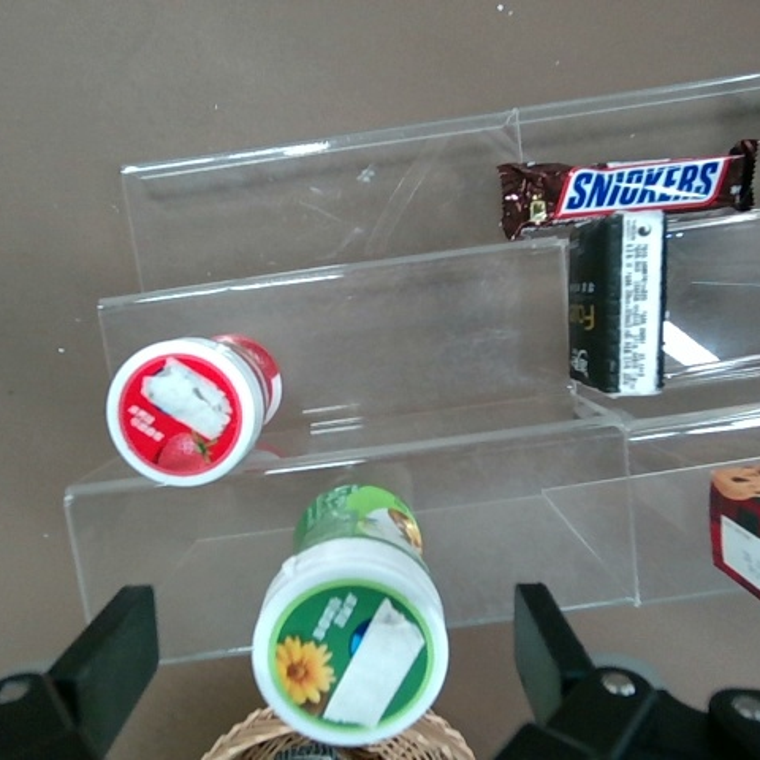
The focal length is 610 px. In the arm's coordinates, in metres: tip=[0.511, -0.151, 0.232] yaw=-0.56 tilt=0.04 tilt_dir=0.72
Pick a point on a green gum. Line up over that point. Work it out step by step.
Green gum: at (350, 632)
Going straight down, the gripper lands at: (340, 571)
Error right in the picture ~ 0.003 m
Error up in the picture ~ -0.016 m
Picture right, in the arm's axes = (cos(yaw), sin(yaw)) = (cos(-0.56), sin(-0.56)) = (0.847, -0.531)
Picture up, in the arm's axes = (-sin(yaw), cos(yaw)) = (0.531, 0.847)
Move = error right * picture right + error up * picture up = 0.003 * (0.847, -0.531) + (-0.016) * (0.531, 0.847) = (-0.006, -0.015) m
Target = tip + move = (0.511, -0.151) + (-0.006, -0.015) = (0.505, -0.166) m
Distance to move = sqrt((-0.006)**2 + (-0.015)**2) = 0.016 m
Already lined up (within 0.02 m)? 0.016 < 0.02, so yes
